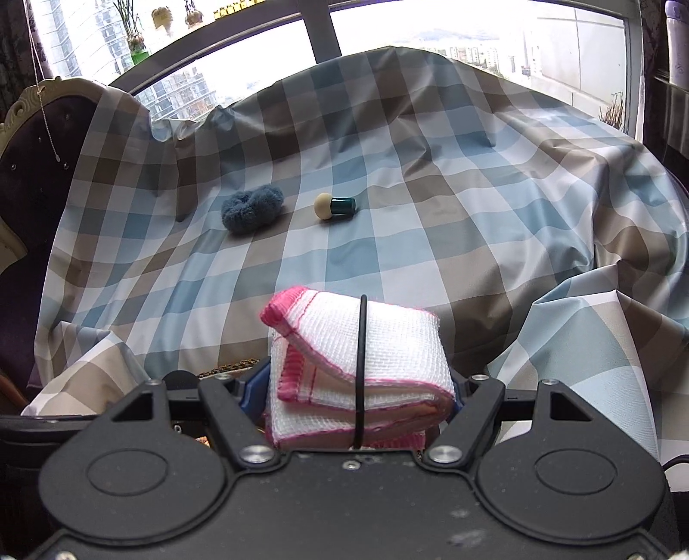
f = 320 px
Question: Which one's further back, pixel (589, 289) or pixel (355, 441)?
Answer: Pixel (589, 289)

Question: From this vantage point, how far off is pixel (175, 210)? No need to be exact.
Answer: Around 25 in

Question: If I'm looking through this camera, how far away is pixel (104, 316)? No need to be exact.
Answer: Around 17 in

